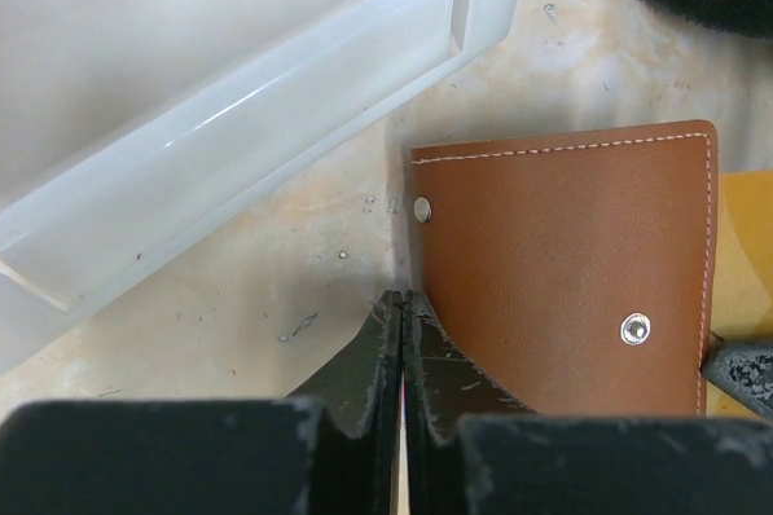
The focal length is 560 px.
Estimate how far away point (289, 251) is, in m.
0.141
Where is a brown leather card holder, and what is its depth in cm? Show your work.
Position in the image: (569, 229)
Edge pixels: (424, 267), (712, 267)
Apparent size = 712 - 424 = 288 px
Physical size ≈ 7.7 cm
Depth = focal length · physical size / apparent size = 560 · 7.7 / 288 = 15.0 cm
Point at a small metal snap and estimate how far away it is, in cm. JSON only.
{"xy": [637, 324], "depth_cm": 14.7}
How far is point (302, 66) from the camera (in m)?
0.095
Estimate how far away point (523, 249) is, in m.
0.141
